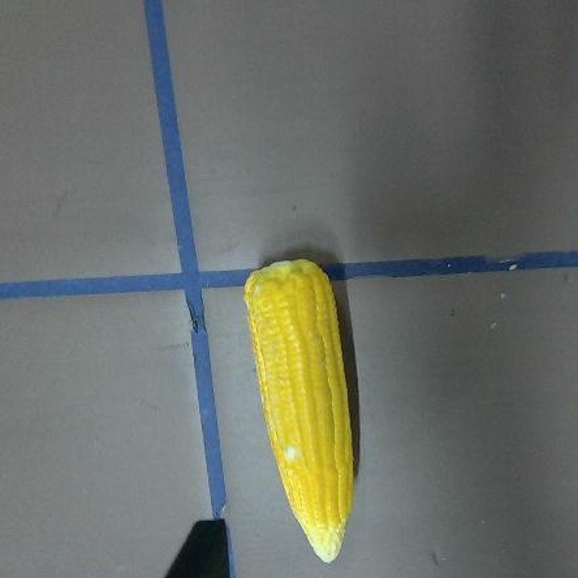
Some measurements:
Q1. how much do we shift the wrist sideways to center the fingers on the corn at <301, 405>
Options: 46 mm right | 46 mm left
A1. 46 mm left

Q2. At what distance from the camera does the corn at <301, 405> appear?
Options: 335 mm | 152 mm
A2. 335 mm

